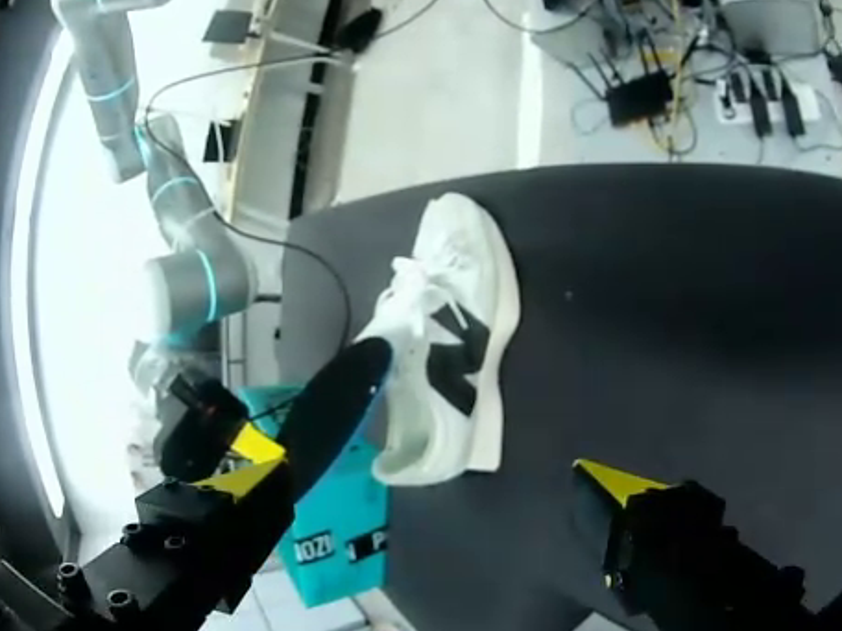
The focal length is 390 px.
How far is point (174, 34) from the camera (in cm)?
209.9
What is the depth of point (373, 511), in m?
0.56
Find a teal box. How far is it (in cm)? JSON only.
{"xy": [333, 543], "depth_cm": 52.1}
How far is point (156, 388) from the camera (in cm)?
35.2
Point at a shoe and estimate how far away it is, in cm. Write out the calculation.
Location: (449, 310)
Edges: (417, 484), (457, 194)
Span in pixels = √((457 - 417)² + (484 - 194)²) = 293 px
Real span ≈ 28.1 cm
Distance = focal length × real span / span in pixels = 390 × 28.1 / 293 = 37.4 cm
